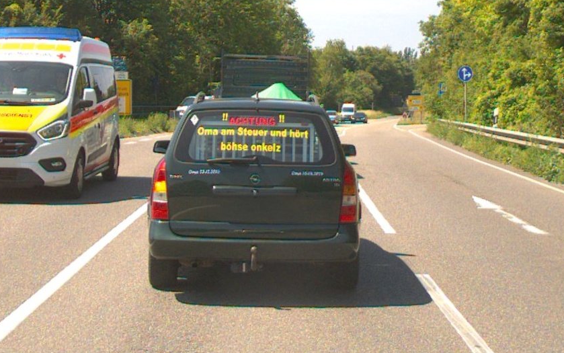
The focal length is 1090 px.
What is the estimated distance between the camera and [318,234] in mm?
7918

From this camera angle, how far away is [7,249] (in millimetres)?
10568

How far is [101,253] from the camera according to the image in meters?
10.3

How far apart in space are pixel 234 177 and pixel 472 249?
4.03 metres

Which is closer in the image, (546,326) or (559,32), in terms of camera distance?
(546,326)

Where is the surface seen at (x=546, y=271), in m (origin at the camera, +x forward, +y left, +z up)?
(9.66, -2.34, -0.79)

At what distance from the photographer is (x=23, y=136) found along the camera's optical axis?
1516cm

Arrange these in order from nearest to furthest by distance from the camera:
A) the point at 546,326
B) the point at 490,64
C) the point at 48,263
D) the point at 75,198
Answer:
the point at 546,326
the point at 48,263
the point at 75,198
the point at 490,64

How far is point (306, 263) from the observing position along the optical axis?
806cm

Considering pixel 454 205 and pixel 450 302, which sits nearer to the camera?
pixel 450 302

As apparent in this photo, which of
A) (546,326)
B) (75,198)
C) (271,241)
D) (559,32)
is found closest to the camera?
(546,326)

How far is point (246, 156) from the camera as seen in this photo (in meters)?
8.76

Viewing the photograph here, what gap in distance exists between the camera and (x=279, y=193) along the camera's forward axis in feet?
25.8

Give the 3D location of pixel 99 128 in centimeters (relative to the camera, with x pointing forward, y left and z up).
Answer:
(1679, 282, 72)

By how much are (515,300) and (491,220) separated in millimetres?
5608

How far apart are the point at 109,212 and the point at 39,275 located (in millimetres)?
4615

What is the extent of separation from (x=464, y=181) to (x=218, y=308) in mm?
13133

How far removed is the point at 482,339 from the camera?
6967 mm

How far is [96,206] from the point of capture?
14578 millimetres

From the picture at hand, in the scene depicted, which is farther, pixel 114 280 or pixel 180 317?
pixel 114 280

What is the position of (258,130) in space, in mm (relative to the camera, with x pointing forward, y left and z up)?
(8103, 174, 325)

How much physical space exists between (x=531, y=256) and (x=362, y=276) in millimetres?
2779

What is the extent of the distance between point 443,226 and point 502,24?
39142mm
